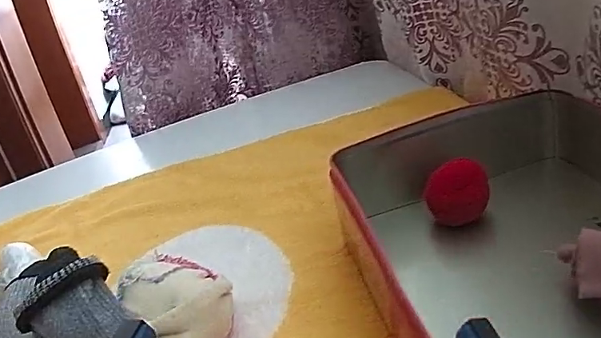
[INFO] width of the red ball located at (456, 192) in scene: 41 millimetres.
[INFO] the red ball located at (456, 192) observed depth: 282 millimetres.
